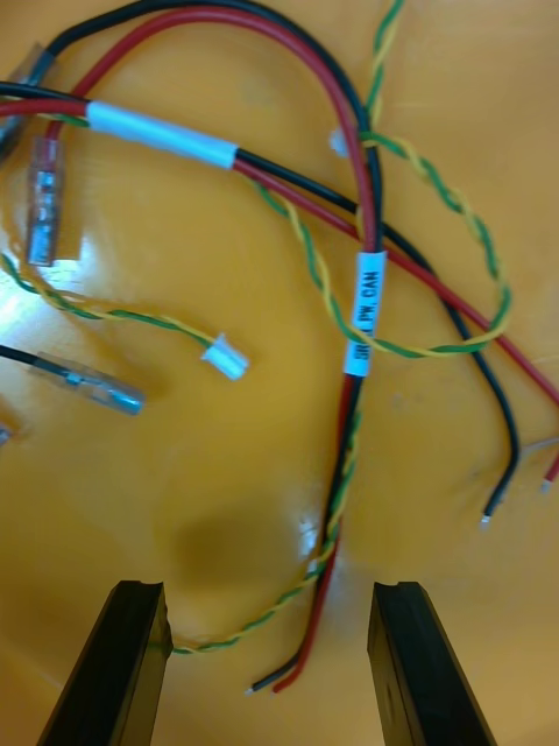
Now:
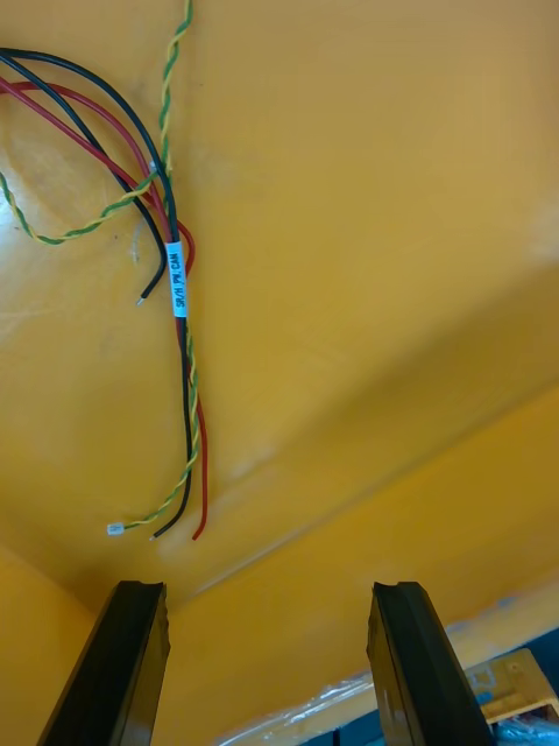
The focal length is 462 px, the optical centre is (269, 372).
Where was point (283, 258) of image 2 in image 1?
out of view
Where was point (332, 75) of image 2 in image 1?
out of view
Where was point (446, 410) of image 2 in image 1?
out of view
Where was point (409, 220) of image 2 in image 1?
out of view
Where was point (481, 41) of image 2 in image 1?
out of view
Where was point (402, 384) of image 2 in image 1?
out of view
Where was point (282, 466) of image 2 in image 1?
out of view
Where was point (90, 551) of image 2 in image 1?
out of view
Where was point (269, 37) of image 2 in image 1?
out of view
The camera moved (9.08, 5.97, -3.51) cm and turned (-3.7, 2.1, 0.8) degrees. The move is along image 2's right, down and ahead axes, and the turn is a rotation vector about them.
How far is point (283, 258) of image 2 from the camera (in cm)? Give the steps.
In image 1: out of view, so can't triangulate
Depth by eye ≈ 14.6 cm
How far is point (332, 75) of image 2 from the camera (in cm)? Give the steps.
In image 1: out of view, so can't triangulate
Depth by eye ≈ 12.6 cm
